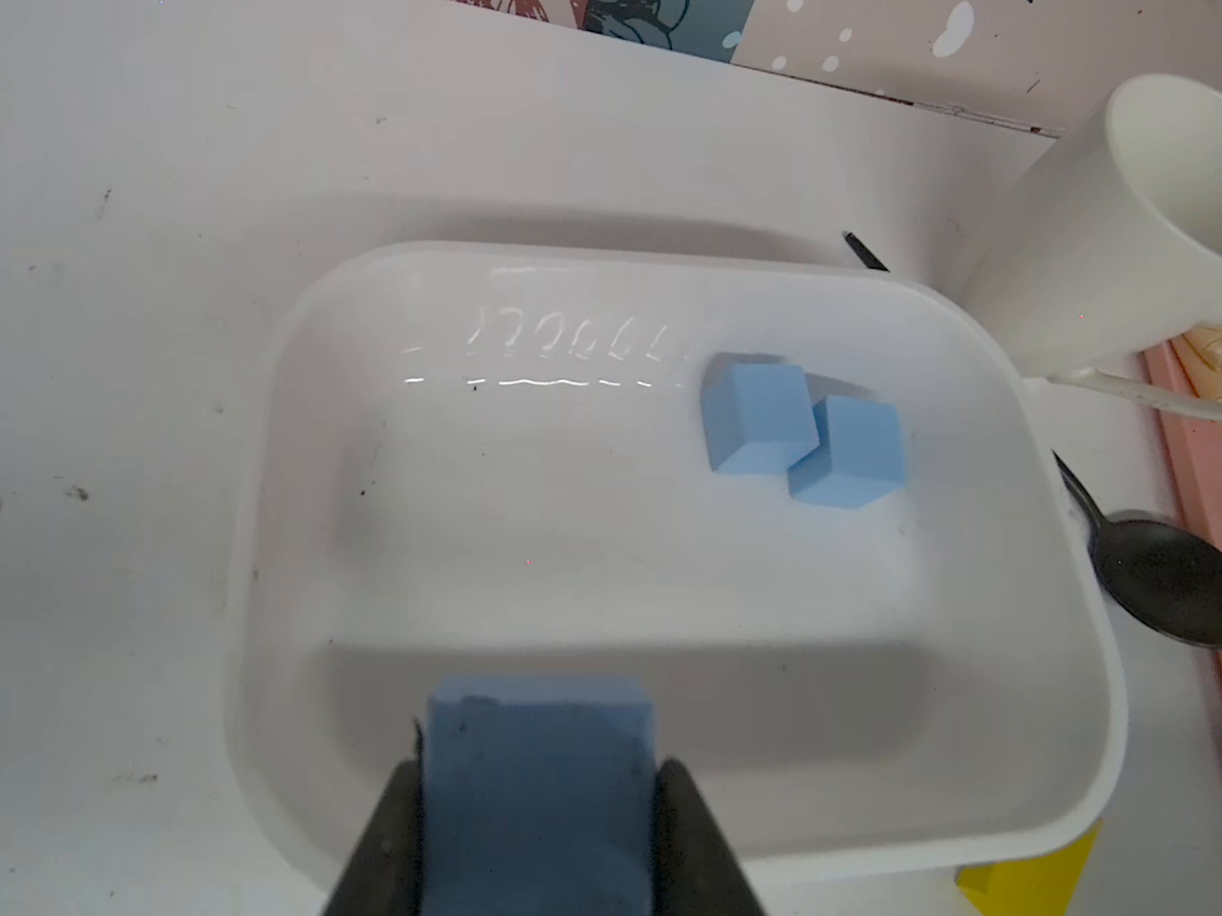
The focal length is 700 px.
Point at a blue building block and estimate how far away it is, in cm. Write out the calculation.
Location: (762, 436)
Edge pixels: (751, 363), (767, 472)
Size in the image = √((767 - 751)² + (472 - 363)²) = 110 px
Real size ≈ 3.9 cm
Depth = focal length × real size / size in the image = 700 × 3.9 / 110 = 24.8 cm
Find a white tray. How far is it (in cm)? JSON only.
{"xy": [495, 513], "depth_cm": 24.9}
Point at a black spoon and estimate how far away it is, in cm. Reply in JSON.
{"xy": [1168, 574], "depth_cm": 27.2}
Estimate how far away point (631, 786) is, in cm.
8.8
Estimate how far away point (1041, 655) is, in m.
0.215
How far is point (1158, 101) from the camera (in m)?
0.256
